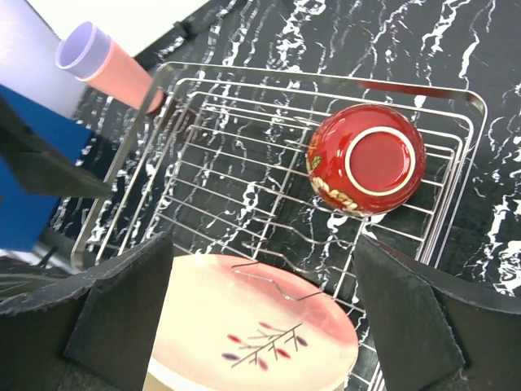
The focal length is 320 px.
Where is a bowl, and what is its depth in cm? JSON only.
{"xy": [366, 159], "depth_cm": 27.3}
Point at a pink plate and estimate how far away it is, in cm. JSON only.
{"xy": [251, 334], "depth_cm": 26.2}
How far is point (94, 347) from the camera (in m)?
0.082
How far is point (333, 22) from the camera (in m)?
0.476
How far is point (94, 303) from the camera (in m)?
0.083
